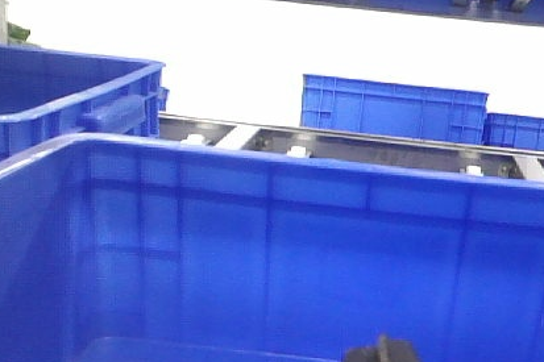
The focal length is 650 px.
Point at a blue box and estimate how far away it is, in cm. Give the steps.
Location: (336, 103)
Edge pixels: (303, 100), (484, 119)
Apparent span = sqrt((484 - 303)**2 + (119 - 100)**2) = 182 px
Real span ~ 42.2 cm
Distance = focal length * real span / apparent span = 650 * 42.2 / 182 = 150.7 cm
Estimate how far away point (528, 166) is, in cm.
108.9
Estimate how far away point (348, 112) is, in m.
1.51
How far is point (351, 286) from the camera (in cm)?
47.7
